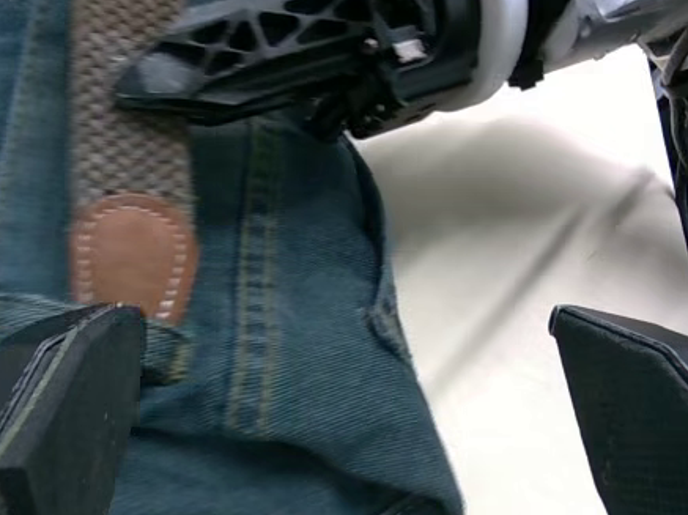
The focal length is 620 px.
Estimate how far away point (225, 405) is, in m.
0.18
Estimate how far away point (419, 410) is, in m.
0.20
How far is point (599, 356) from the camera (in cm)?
8.7
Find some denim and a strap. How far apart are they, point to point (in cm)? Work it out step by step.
Denim: pixel (287, 481), depth ~ 18.6 cm
Strap: pixel (133, 191), depth ~ 16.7 cm
Gap in the image plane ~ 9.3 cm
Depth gap = 18.6 - 16.7 = 1.9 cm
Distance = sqrt(gap in the image plane**2 + depth gap**2) = sqrt(9.3**2 + 1.9**2) = 9.5 cm
